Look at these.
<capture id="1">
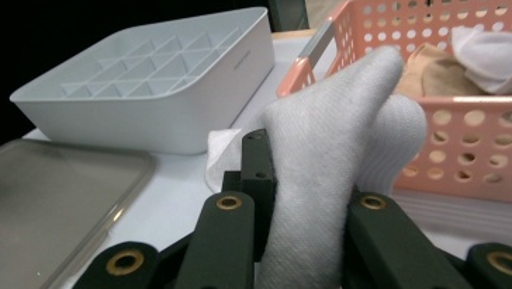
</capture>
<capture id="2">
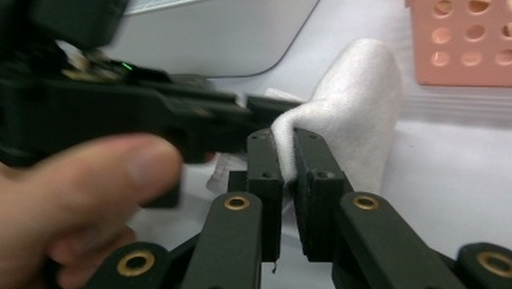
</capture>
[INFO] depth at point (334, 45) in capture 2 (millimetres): 262
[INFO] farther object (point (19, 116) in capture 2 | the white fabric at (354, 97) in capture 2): white fabric at (354, 97) in capture 2
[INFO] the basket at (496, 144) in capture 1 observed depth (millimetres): 166
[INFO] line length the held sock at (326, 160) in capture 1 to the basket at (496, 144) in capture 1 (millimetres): 146
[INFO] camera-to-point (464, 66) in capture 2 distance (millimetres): 170
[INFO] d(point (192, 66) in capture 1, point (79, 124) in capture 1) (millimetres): 165
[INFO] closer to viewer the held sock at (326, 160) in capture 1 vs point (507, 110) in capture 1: held sock at (326, 160) in capture 1
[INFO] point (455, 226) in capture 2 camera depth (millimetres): 131
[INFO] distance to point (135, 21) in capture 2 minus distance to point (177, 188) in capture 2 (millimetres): 162
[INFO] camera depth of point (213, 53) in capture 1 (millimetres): 401
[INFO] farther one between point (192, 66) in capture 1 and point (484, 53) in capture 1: point (192, 66) in capture 1
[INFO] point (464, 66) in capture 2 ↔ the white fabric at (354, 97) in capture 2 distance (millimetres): 93
